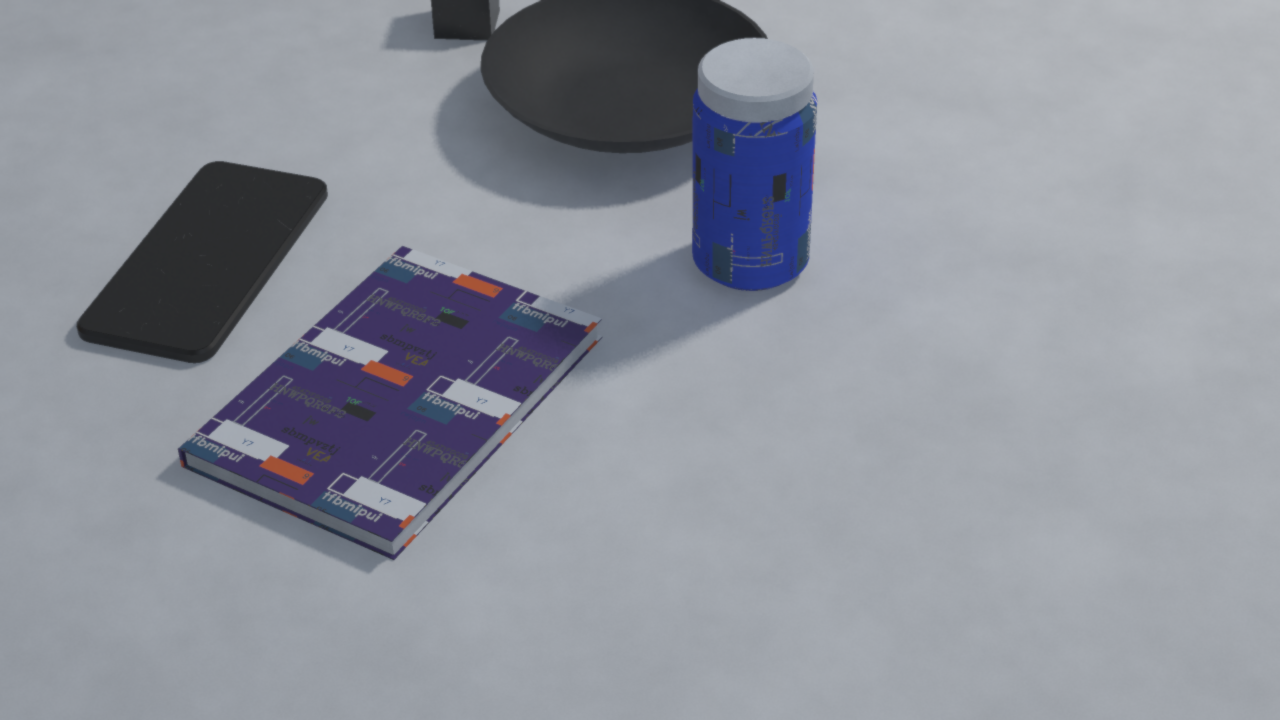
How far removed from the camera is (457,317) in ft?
3.435

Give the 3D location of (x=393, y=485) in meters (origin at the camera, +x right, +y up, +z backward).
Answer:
(-0.113, -0.058, -0.954)

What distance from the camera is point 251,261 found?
1092 mm

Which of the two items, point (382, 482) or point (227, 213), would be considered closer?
point (382, 482)

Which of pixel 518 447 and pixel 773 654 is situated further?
pixel 518 447

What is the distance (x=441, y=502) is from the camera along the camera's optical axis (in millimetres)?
961

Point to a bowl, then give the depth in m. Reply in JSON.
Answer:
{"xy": [608, 68], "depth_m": 1.238}

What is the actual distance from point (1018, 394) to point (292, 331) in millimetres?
366

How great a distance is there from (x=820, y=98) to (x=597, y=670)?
1.495 feet

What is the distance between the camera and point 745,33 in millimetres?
1221

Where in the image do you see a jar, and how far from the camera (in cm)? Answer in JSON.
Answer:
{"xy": [753, 163], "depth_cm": 102.1}

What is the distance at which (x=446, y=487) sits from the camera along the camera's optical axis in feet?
3.150

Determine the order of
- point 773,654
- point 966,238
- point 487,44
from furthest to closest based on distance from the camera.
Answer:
point 487,44 → point 966,238 → point 773,654

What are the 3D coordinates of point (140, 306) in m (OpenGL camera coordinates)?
(-0.255, 0.027, -1.064)

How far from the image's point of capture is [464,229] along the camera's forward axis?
3.689 feet

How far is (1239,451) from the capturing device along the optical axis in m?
0.983

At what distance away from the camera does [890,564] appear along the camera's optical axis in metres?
0.930

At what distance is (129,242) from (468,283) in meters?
0.195

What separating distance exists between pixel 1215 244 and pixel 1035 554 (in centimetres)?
26.1
